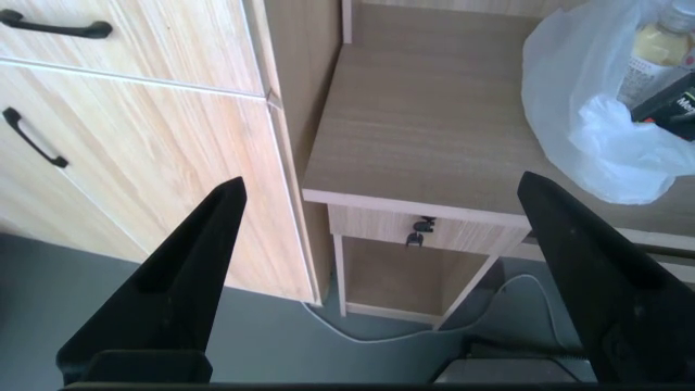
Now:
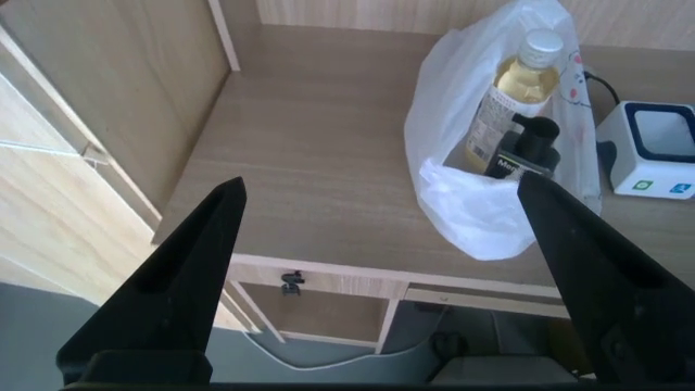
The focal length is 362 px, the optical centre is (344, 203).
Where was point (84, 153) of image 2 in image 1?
[268, 98]
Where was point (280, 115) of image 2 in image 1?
[397, 83]
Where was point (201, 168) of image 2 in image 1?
[334, 126]
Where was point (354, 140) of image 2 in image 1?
[470, 106]
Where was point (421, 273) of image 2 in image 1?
hidden
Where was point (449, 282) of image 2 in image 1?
hidden
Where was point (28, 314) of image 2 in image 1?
[100, 281]
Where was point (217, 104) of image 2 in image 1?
[337, 72]
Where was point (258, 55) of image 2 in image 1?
[365, 30]
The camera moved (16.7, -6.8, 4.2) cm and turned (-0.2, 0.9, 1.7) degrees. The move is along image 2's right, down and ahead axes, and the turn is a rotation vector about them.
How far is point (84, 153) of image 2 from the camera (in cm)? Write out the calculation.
Same point in image 1: (268, 98)
Lens distortion: small
Without the rotation = (268, 98) rotated by (0.2, -0.9, -1.7) degrees = (259, 99)
Parallax in x = 259 − 84 = 175 px
Pixels from centre = 259 − 344 = -85 px
Depth = (focal length × move right − pixels from centre × move ahead) / parallax = (362 × 16.7 − (-85) × 4.2) / 175 = (6045.4 − (-357)) / 175 = 6402.4 / 175 = 36.6 cm
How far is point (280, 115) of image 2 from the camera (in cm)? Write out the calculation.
Same point in image 1: (397, 83)
Lens distortion: small
Without the rotation = (397, 83) rotated by (0.2, -0.9, -1.7) degrees = (388, 80)
Parallax in x = 388 − 280 = 108 px
Pixels from centre = 388 − 344 = 44 px
Depth = (focal length × move right − pixels from centre × move ahead) / parallax = (362 × 16.7 − 44 × 4.2) / 108 = (6045.4 − 184.8) / 108 = 5860.6 / 108 = 54.3 cm
